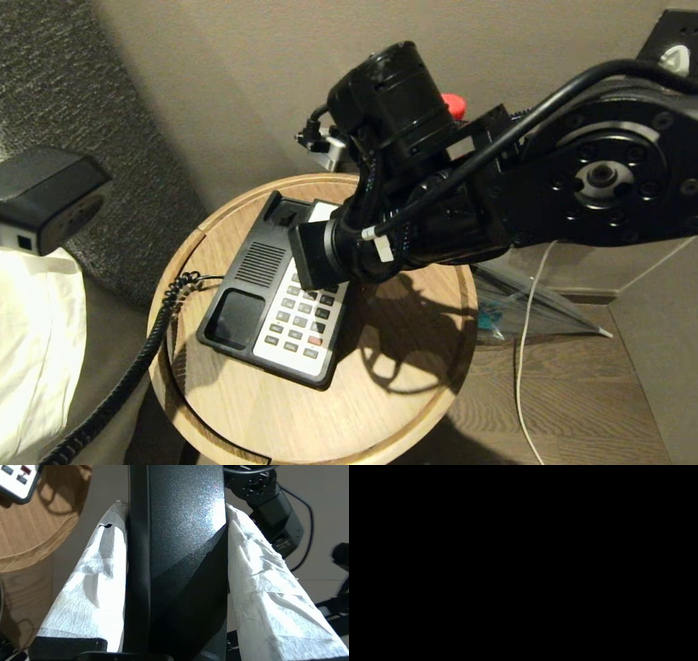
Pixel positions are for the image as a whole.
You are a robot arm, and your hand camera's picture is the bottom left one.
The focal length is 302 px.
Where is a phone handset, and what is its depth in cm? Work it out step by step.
Pixel: (174, 510)
Edges: (129, 518), (225, 519)
Span in pixels = √((225 - 129)² + (519 - 518)²) = 96 px
True span ≈ 3.2 cm
Depth = focal length × true span / span in pixels = 302 × 3.2 / 96 = 10.1 cm
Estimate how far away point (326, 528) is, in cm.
93.1
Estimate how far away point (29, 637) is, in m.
1.206
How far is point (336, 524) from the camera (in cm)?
92.2
